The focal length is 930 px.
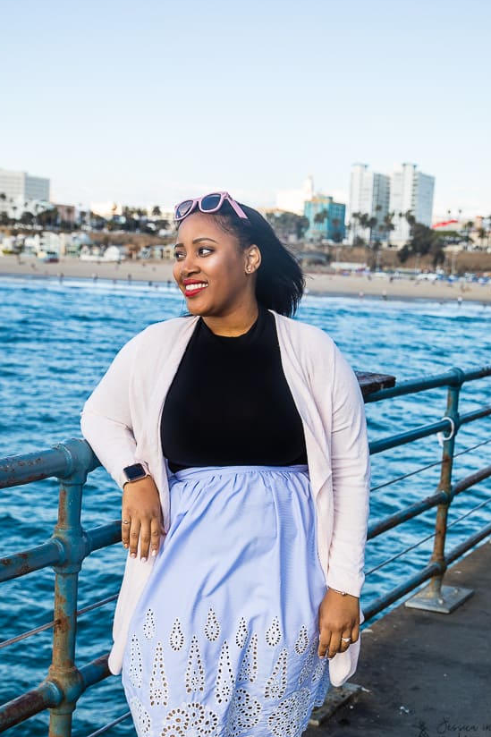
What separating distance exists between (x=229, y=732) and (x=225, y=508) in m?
0.47

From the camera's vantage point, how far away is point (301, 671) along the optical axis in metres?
1.94

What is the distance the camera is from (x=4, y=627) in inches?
334

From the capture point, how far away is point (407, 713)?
305 centimetres

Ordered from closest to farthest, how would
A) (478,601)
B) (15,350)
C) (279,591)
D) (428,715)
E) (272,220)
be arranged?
(279,591), (272,220), (428,715), (478,601), (15,350)

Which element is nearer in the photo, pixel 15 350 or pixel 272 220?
pixel 272 220

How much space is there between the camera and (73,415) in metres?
21.7

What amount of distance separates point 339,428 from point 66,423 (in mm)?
18834

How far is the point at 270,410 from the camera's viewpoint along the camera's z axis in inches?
76.7

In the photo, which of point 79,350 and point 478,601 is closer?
point 478,601

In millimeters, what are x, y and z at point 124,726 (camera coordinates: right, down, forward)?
(-903, 2680, 6990)

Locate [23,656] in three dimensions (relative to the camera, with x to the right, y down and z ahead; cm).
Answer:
(-192, 249, 808)

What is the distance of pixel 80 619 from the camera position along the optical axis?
924cm

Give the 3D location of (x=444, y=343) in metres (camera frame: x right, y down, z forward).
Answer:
(9.35, -1.15, 43.60)

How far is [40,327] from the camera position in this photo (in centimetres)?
4487

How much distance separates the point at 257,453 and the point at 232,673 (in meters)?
0.44

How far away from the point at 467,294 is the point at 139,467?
7980 cm

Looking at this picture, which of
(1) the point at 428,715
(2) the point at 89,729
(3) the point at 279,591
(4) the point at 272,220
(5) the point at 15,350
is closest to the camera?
(3) the point at 279,591

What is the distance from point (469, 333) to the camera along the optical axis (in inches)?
1960

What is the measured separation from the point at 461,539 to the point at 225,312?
32.4 feet

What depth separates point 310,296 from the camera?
2860 inches

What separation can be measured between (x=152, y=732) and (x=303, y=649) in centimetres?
34

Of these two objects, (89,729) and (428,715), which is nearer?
(428,715)
